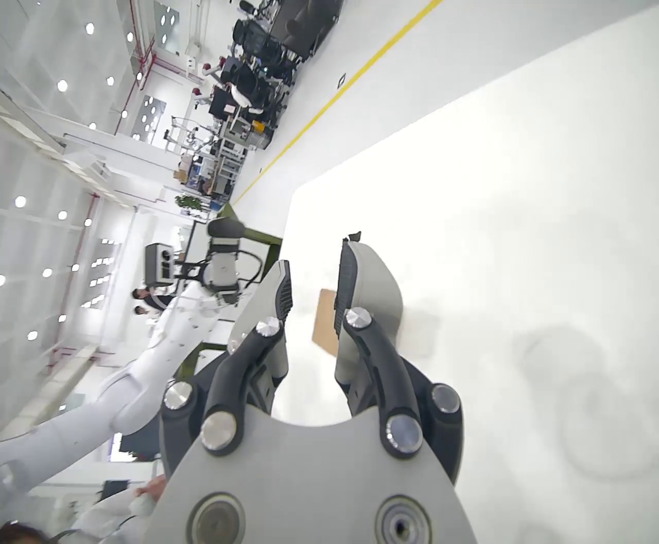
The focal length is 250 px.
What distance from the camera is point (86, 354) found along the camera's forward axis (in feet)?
15.458

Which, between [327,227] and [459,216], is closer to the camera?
[459,216]

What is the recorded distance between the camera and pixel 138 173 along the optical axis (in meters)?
4.334

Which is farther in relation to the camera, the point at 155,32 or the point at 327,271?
the point at 155,32

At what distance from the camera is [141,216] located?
535.5 cm

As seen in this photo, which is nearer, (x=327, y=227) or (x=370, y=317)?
(x=370, y=317)

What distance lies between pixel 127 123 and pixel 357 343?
6.770 m

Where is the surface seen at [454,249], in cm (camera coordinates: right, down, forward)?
(15.5, -1.4, 27.7)

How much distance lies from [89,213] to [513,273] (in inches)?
282.57

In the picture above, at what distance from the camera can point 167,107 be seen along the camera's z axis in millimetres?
5036

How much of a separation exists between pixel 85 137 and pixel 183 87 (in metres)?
2.318

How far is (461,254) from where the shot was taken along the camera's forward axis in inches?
10.58

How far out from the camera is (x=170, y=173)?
4481 millimetres

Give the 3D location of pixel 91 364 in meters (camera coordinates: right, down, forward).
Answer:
(-4.614, 2.100, 4.694)

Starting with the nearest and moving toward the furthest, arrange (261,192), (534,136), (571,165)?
(571,165), (534,136), (261,192)

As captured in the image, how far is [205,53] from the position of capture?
4878 millimetres

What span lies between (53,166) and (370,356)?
6.350 metres

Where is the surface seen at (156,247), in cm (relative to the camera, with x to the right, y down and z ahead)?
(-25.3, -2.1, 37.6)

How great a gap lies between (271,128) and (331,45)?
1.290 metres

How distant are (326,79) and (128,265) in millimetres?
5425

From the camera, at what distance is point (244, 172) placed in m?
4.326

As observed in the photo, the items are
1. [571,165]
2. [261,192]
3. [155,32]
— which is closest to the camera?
[571,165]

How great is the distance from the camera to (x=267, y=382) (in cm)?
8.2
